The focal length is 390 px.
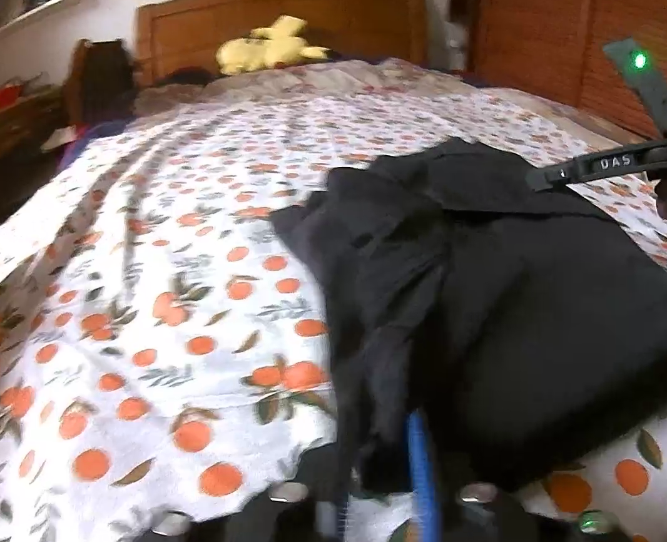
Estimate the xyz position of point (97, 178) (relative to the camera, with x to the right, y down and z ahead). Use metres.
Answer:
(-0.381, -0.159, 0.523)

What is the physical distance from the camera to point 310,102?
41.24 inches

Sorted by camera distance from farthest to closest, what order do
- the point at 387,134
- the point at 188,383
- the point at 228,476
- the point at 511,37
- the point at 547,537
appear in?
1. the point at 511,37
2. the point at 387,134
3. the point at 188,383
4. the point at 228,476
5. the point at 547,537

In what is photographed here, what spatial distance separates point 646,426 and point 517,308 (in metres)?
0.11

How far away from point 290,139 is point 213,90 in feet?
3.27

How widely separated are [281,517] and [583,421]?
0.13 metres

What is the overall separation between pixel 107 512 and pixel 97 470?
0.085 feet

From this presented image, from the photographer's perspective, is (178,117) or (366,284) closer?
(366,284)

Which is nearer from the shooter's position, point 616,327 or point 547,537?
point 547,537

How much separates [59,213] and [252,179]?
0.33 metres

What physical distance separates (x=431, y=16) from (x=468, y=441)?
91.99 inches

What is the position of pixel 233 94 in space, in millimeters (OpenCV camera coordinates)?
(-398, -687, 1354)

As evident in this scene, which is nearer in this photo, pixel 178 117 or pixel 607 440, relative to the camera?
pixel 607 440

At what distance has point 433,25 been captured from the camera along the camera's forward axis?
1847 millimetres

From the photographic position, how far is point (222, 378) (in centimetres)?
21.4

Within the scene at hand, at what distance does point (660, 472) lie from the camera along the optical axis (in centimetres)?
11.9

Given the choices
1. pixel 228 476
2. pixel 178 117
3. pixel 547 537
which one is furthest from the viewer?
pixel 178 117

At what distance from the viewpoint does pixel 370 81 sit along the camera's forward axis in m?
1.44

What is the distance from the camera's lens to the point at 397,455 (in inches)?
4.87

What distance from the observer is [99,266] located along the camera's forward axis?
342 millimetres

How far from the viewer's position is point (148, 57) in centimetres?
155.1

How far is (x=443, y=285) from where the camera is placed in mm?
161

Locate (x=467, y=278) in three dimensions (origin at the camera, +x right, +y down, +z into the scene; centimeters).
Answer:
(6.0, 0.3, 16.7)
